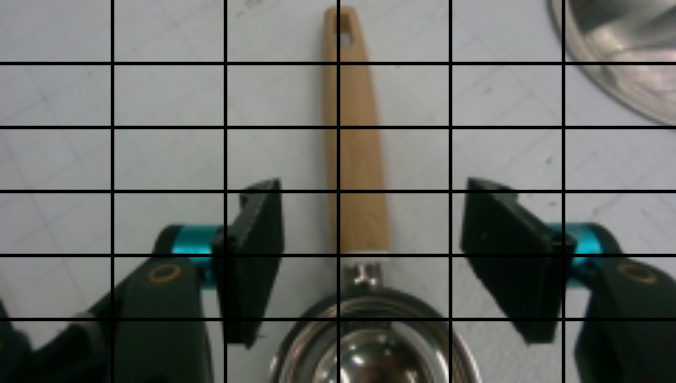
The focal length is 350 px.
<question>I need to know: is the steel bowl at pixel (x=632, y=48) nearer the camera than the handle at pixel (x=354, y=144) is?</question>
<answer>No.</answer>
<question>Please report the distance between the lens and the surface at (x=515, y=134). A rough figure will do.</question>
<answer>157 mm.</answer>
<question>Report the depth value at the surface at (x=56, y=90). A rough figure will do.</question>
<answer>166 mm.</answer>
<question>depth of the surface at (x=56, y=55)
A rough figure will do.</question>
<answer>171 mm.</answer>
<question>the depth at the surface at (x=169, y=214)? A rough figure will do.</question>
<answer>148 mm.</answer>
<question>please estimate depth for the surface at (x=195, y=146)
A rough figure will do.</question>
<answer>157 mm.</answer>
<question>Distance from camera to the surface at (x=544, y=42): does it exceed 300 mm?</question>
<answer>No.</answer>
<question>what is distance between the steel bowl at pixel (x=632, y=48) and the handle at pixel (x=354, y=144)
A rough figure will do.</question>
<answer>145 mm.</answer>
